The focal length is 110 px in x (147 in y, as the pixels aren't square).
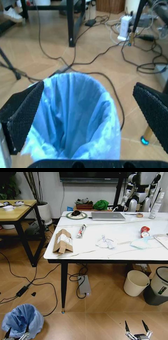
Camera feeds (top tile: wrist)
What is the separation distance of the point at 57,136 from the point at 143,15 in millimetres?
1491

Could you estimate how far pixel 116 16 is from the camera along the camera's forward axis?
5.347 ft

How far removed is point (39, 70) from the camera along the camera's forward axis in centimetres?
83.8

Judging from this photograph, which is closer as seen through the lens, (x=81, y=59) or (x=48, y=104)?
(x=48, y=104)

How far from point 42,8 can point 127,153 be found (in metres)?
1.721

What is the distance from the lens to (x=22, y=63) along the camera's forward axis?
0.900m

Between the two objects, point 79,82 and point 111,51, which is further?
point 111,51

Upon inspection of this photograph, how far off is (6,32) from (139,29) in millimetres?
1617

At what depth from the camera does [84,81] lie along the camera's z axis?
36.6cm

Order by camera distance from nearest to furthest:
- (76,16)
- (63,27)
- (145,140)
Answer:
(145,140) → (63,27) → (76,16)

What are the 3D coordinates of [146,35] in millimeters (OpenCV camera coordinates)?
(627, -368, 1153)

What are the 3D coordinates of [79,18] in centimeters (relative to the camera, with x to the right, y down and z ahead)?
(-5.3, -59.5, 137.1)

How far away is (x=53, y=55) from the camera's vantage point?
0.978 metres

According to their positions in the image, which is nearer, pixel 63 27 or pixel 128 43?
pixel 128 43

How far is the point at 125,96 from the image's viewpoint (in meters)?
0.661

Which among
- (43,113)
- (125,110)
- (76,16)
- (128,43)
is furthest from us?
(76,16)

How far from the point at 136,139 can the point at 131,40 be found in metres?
0.752

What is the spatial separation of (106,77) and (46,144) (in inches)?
23.38

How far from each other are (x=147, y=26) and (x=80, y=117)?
1.361 m

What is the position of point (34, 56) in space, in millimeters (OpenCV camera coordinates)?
(-435, -178, 968)

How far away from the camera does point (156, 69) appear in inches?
30.39

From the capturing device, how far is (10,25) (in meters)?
1.380

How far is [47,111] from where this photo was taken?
1.176ft
